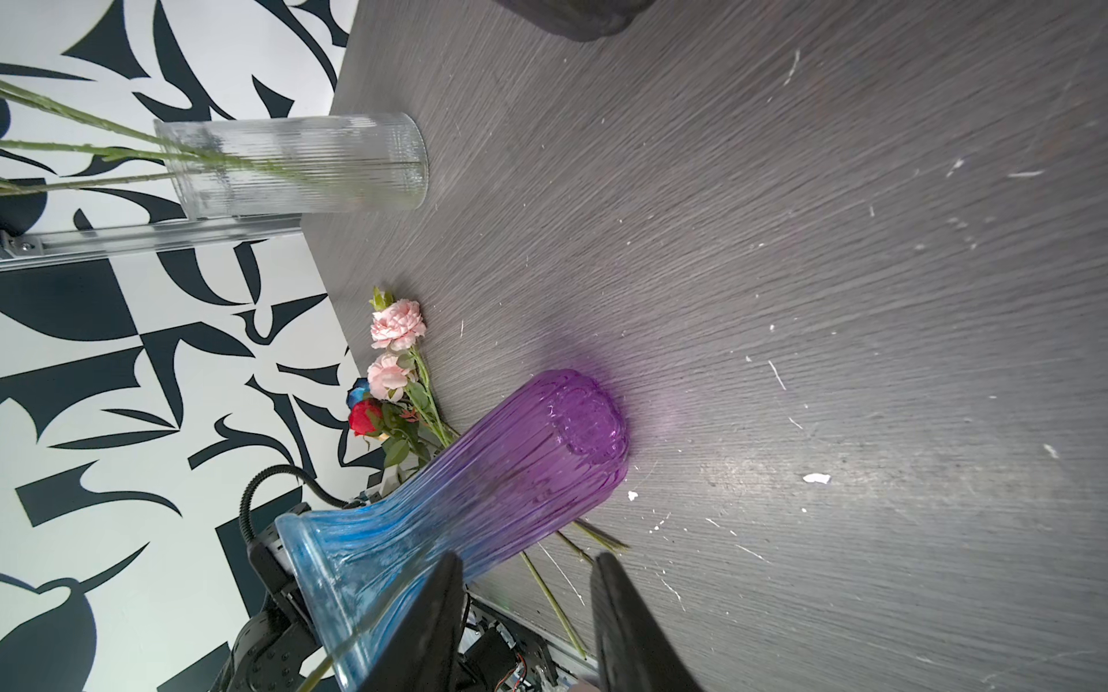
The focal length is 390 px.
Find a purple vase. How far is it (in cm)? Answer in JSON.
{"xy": [344, 546], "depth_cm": 20.1}
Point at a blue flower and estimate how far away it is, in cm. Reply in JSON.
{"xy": [355, 392], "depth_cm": 63.2}
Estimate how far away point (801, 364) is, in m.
0.201
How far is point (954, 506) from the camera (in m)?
0.173
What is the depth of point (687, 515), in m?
0.283
